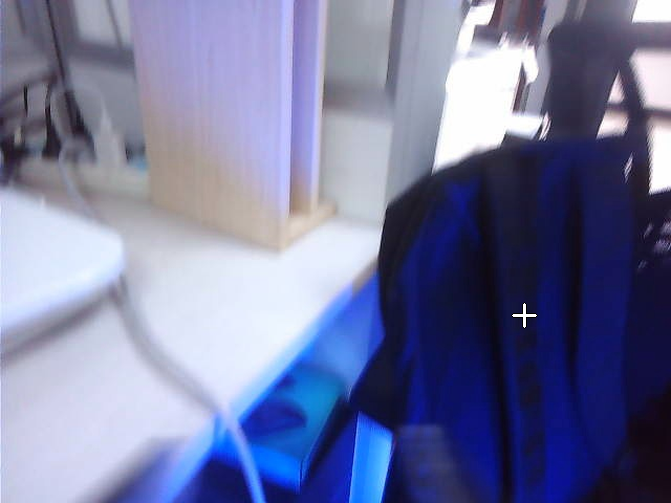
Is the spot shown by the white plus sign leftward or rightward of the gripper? It's right for the spot shown by the white plus sign.
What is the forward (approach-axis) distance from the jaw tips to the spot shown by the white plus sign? Roughly 26.3cm.
